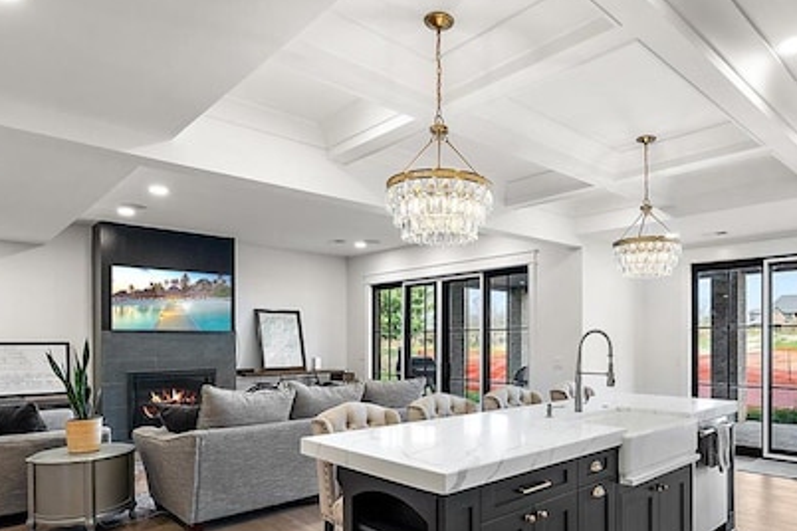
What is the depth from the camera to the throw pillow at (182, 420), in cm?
417.6
